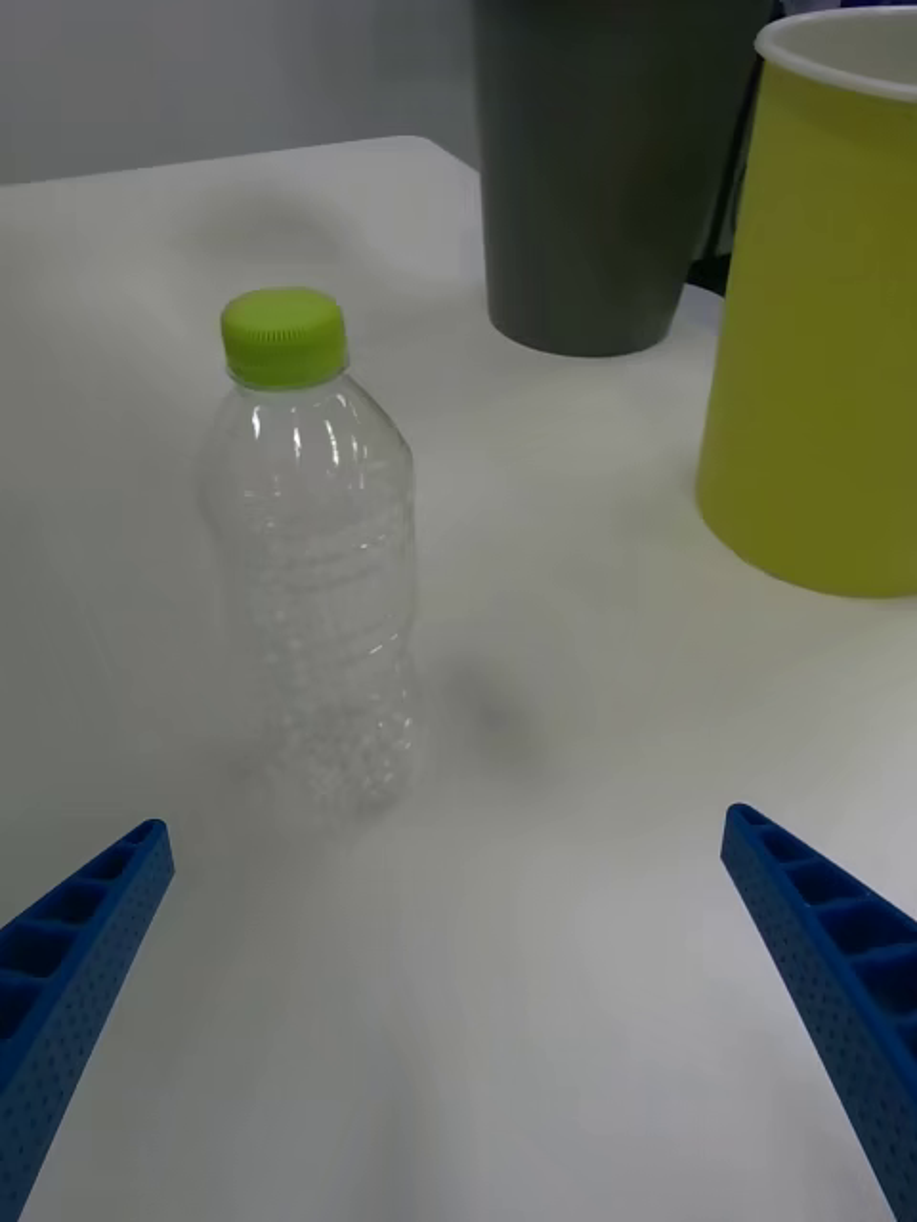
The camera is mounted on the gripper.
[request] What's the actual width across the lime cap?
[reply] ~30 mm.
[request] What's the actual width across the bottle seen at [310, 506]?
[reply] ~61 mm.
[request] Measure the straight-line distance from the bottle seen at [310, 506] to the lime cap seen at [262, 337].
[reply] ~45 mm.
